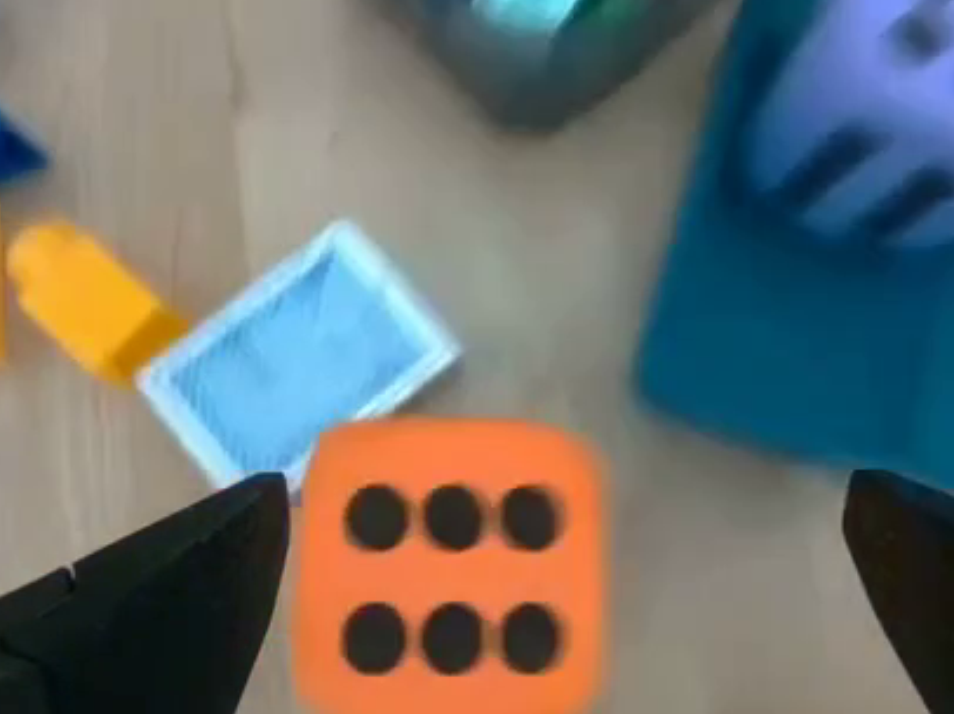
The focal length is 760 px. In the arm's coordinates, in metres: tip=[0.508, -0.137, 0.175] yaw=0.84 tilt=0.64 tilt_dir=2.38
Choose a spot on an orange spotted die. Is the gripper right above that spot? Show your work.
Orange spotted die: at (449, 543)
Spot straight below the gripper: (525, 539)
Error right in the picture ≈ -0.019 m
Error up in the picture ≈ -0.001 m
Picture right, in the arm's axes = (cos(yaw), sin(yaw)) = (cos(0.84), sin(0.84)) = (0.667, 0.745)
Picture up, in the arm's axes = (-sin(yaw), cos(yaw)) = (-0.745, 0.667)
Move = error right × picture right + error up × picture up = -0.019 × (0.667, 0.745) + (-0.001) × (-0.745, 0.667) = (-0.012, -0.015) m
Target = tip + move = (0.508, -0.137) + (-0.012, -0.015) = (0.496, -0.152) m
Length of the move = √((-0.012)² + (-0.015)²) = 0.019 m
Lined up (within 0.02 m)? 0.019 < 0.02, so yes
